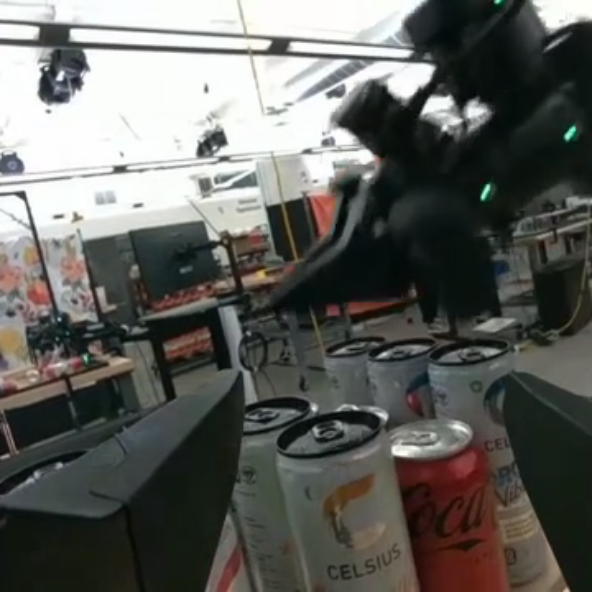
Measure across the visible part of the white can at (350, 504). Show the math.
True size ≈ 5.4 cm
Opposite edges: (288, 517), (401, 495)
Apparent size = √((401 - 288)² + (517 - 495)²) = 115 px
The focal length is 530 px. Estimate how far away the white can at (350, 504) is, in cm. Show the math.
Distance from the camera = focal length · true size / apparent size = 530 · 5.4 / 115 = 24.9 cm
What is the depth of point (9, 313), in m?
3.909
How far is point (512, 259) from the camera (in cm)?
451.2
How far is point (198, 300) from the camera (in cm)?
336.4
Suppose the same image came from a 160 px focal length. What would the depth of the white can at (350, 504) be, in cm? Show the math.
Distance from the camera = focal length · true size / apparent size = 160 · 5.4 / 115 = 7.5 cm
